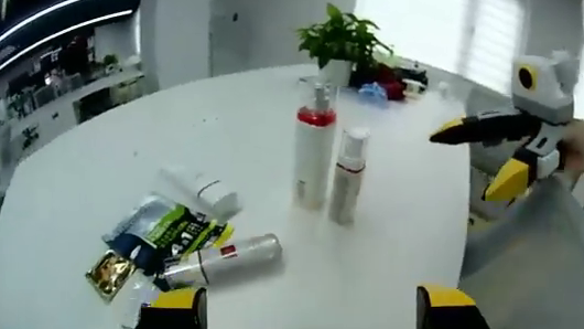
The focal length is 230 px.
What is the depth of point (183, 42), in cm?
201.7
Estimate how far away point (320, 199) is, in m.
0.311
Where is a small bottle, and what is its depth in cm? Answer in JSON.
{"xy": [352, 156], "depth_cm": 24.0}
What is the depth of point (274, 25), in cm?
224.5
